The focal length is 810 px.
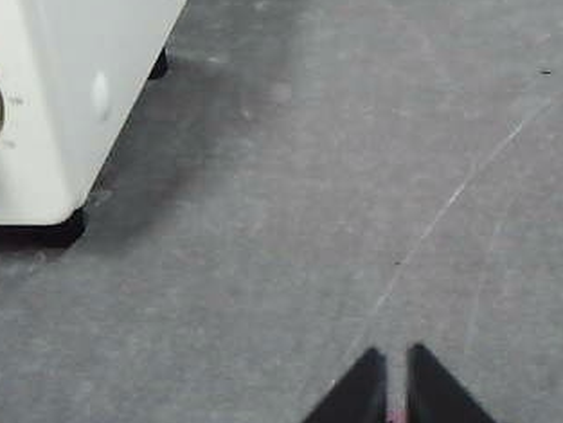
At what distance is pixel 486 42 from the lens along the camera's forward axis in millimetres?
471

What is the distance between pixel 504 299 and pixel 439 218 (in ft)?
0.176

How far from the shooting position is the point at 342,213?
0.343m

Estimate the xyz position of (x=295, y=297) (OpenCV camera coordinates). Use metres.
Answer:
(0.005, 0.032, 0.302)

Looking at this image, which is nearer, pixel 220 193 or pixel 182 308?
pixel 182 308

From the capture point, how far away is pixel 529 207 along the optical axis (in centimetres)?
33.7

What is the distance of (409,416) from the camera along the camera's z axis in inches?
4.18

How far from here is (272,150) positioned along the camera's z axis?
386 mm

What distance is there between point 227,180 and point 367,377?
26.3 cm

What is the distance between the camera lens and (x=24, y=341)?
0.295 meters

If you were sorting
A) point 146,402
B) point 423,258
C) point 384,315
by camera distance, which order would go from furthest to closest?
point 423,258
point 384,315
point 146,402

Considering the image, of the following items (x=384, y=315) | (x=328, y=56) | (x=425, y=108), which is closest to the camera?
(x=384, y=315)

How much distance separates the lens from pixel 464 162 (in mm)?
368

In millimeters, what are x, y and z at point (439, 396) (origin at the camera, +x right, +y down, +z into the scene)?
(20, 23, 101)

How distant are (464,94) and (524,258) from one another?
0.444 feet

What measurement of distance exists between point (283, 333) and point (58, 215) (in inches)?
3.53

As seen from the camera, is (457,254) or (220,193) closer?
(457,254)

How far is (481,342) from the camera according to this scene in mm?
278

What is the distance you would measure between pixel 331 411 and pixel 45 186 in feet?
0.703

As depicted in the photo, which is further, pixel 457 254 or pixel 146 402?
pixel 457 254

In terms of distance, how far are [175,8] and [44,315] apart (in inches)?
7.49

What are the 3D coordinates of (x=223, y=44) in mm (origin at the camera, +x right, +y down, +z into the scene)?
(-34, -98, 481)

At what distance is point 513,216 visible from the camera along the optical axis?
1.093ft
